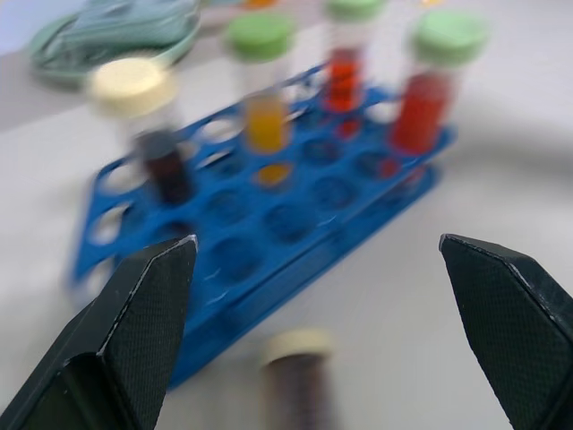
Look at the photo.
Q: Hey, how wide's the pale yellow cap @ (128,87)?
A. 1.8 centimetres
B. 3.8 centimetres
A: B. 3.8 centimetres
